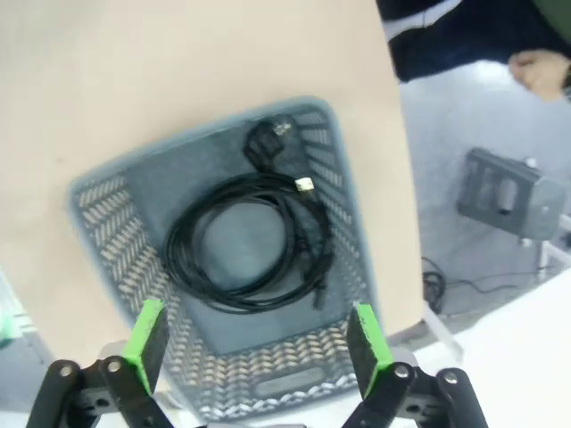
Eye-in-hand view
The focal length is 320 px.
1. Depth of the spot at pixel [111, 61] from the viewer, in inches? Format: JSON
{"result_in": 11.5}
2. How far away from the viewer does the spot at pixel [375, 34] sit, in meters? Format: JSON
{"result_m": 0.315}
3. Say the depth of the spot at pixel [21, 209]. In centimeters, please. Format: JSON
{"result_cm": 32.8}
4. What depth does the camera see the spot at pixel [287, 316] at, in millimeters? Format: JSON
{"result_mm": 418}
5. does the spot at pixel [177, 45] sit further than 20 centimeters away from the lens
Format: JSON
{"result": true}
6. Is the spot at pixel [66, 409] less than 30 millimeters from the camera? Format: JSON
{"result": false}
